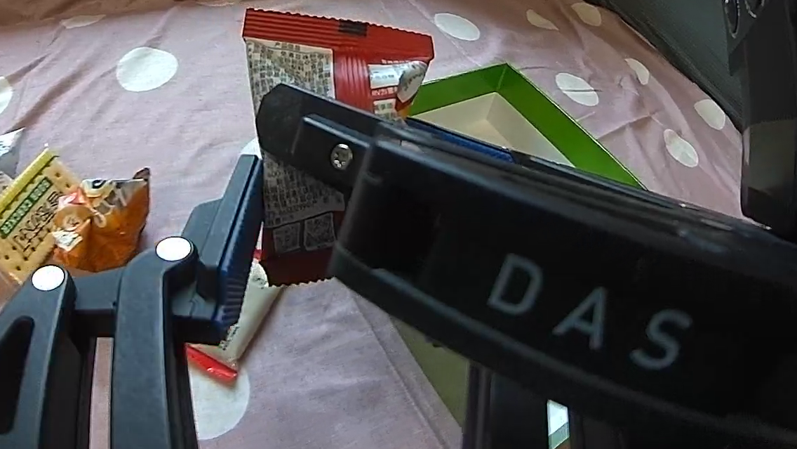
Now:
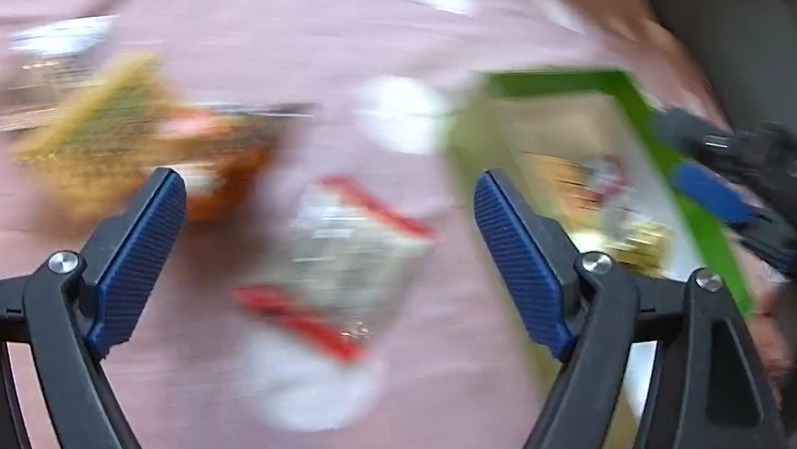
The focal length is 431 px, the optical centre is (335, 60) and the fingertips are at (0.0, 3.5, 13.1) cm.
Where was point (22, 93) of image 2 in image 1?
out of view
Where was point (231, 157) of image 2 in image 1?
[89, 221]
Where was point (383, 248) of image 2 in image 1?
[251, 280]
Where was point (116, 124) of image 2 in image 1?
[30, 209]
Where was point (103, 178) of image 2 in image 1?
[27, 250]
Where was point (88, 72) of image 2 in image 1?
[12, 173]
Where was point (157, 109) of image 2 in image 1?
[57, 193]
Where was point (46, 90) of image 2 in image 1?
out of view
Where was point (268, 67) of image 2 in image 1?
[156, 146]
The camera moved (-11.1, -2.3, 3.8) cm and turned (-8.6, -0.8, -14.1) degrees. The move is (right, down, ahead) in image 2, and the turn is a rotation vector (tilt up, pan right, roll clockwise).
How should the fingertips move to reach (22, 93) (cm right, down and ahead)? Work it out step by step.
Same point in image 1: out of view, so can't triangulate
Estimated depth ≈ 21.5 cm
Right of the camera ≈ -19.4 cm
Down from the camera ≈ 2.0 cm
Offset = (right, down, depth) - fingertips = (-19.4, 2.0, 21.5) - (0.0, 3.5, 13.1) = (-19.4, -1.5, 8.4) cm
Is that point where the fingertips would close? no
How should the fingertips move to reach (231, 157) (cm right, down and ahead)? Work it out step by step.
Same point in image 1: (89, 221)
Lens distortion: too large to triangulate
Estimated depth ≈ 20.9 cm
Right of the camera ≈ -5.2 cm
Down from the camera ≈ 4.8 cm
Offset = (right, down, depth) - fingertips = (-5.2, 4.8, 20.9) - (0.0, 3.5, 13.1) = (-5.2, 1.3, 7.8) cm
Is that point where the fingertips would close? no
